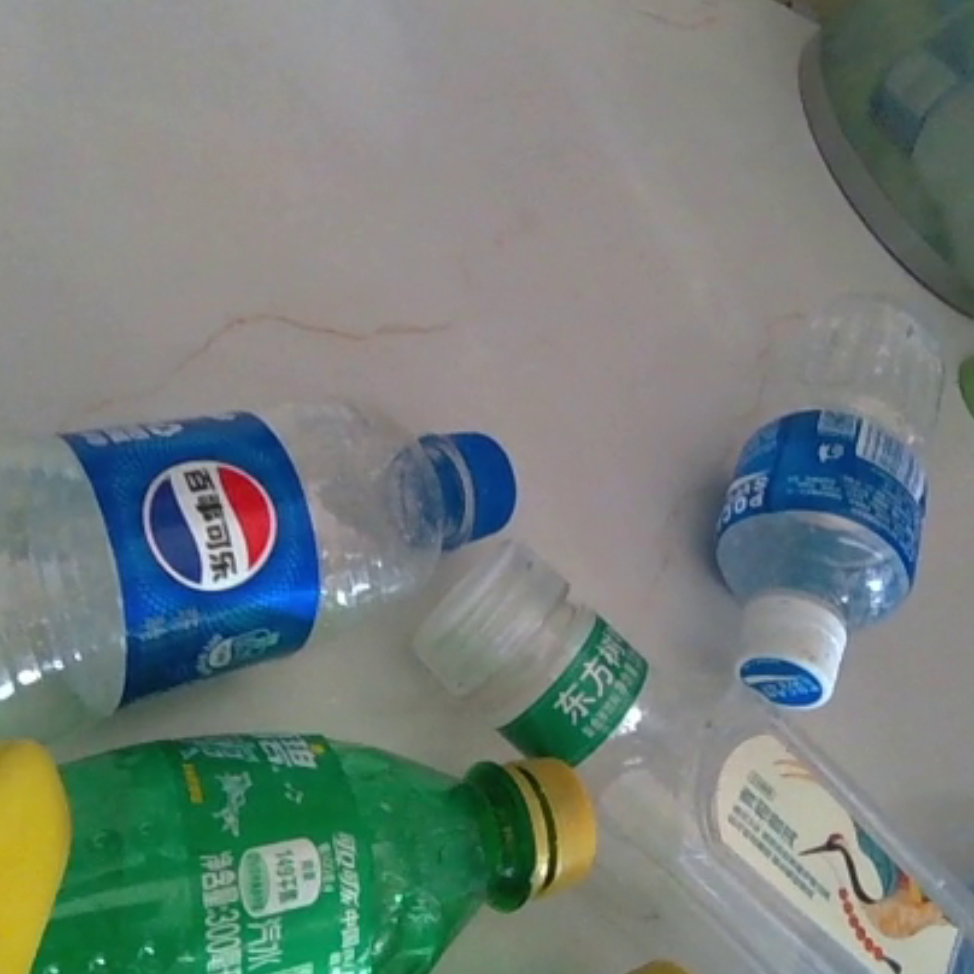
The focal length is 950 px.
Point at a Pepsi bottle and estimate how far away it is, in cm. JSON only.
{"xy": [109, 584], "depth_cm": 17.1}
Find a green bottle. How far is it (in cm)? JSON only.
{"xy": [280, 871], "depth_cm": 16.1}
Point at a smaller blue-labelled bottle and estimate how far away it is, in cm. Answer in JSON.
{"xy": [825, 495], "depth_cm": 28.9}
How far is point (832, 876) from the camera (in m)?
0.22
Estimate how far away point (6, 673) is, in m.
0.16
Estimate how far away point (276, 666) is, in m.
0.24
